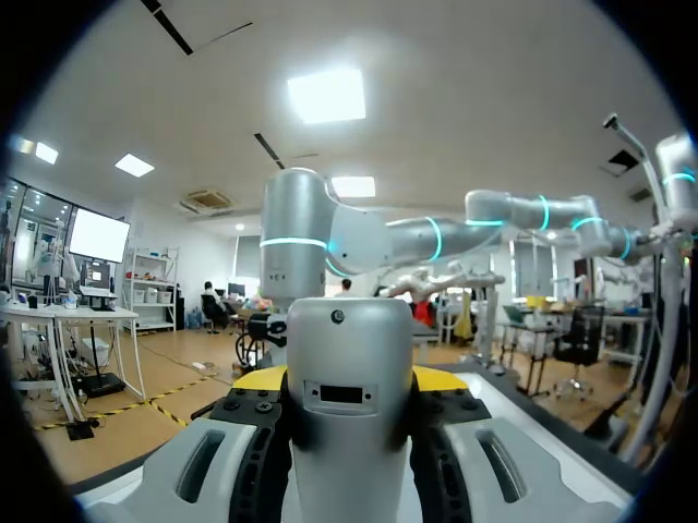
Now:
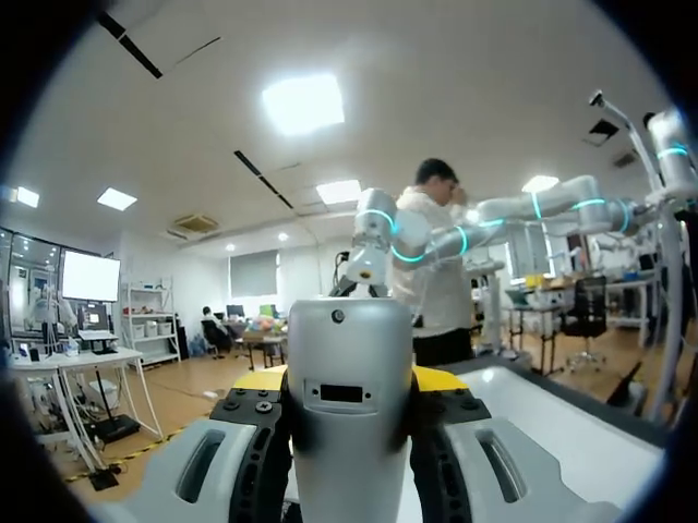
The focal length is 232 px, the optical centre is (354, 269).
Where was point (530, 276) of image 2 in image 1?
[532, 296]
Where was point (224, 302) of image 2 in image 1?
[226, 279]
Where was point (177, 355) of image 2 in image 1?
[173, 325]
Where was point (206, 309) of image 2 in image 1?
[208, 284]
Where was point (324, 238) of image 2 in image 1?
hidden
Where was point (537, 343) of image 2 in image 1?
[526, 363]
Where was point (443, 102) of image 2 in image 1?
[464, 111]
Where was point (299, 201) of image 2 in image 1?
hidden
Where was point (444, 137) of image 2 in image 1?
[462, 146]
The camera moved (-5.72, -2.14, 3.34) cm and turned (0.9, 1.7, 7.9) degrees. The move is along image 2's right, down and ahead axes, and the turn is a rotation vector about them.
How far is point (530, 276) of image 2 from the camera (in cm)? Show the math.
Same point in image 1: (532, 296)
Lens distortion: too large to triangulate
Depth ≈ 380.8 cm
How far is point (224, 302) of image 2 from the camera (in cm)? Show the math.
Same point in image 1: (226, 279)
Lens distortion: too large to triangulate
Depth ≈ 514.7 cm
